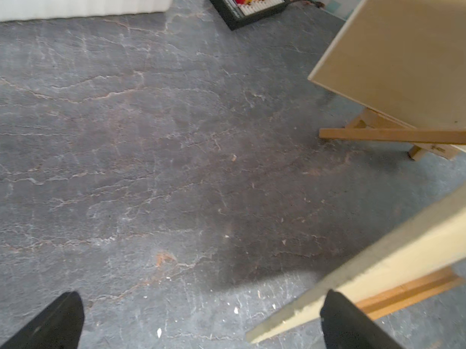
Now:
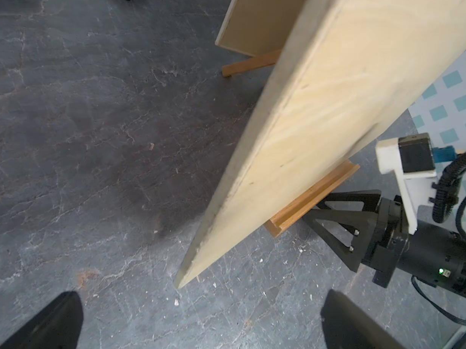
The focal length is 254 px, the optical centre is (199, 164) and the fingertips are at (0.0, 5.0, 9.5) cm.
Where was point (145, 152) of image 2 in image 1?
[227, 161]
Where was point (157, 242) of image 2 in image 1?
[227, 247]
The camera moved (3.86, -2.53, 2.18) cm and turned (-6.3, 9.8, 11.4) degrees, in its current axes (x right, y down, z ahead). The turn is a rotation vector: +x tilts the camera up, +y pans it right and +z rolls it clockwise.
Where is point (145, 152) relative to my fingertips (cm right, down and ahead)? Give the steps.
Match in image 1: (227, 161)
Lens distortion: small
Without the rotation = (227, 161) rotated by (6.3, -9.8, -11.4) degrees = (180, 132)
Disparity in x = 180 - 145 = 35 px
Pixels from centre = 180 - 199 = -19 px
Depth = (focal length × move right - pixels from centre × move ahead) / disparity = (254 × 3.86 - (-19) × 2.18) / 35 = (980.44 - (-41.42)) / 35 = 1021.86 / 35 = 29.2 cm
Right of the camera = (x - centre x) × depth / focal length = (145 - 199) × 29.2 / 254 = -6.2 cm
Down from the camera = (y - centre y) × depth / focal length = (152 - 164) × 29.2 / 254 = -1.4 cm
Offset = (right, down, depth) - fingertips = (-6.2, -1.4, 29.2) - (0.0, 5.0, 9.5) = (-6.2, -6.4, 19.7) cm
Between the fingers? no
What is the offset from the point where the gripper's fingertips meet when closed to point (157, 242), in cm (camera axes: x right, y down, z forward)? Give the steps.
Match in image 1: (227, 247)
Lens distortion: small
Without the rotation = (227, 247) rotated by (6.3, -9.8, -11.4) degrees = (196, 214)
Disparity in x = 196 - 157 = 39 px
Pixels from centre = 196 - 199 = -3 px
Depth = (focal length × move right - pixels from centre × move ahead) / disparity = (254 × 3.86 - (-3) × 2.18) / 39 = (980.44 - (-6.54)) / 39 = 986.98 / 39 = 25.3 cm
Right of the camera ≈ -4.2 cm
Down from the camera ≈ 7.3 cm
Offset = (right, down, depth) - fingertips = (-4.2, 7.3, 25.3) - (0.0, 5.0, 9.5) = (-4.2, 2.3, 15.8) cm
Between the fingers? no
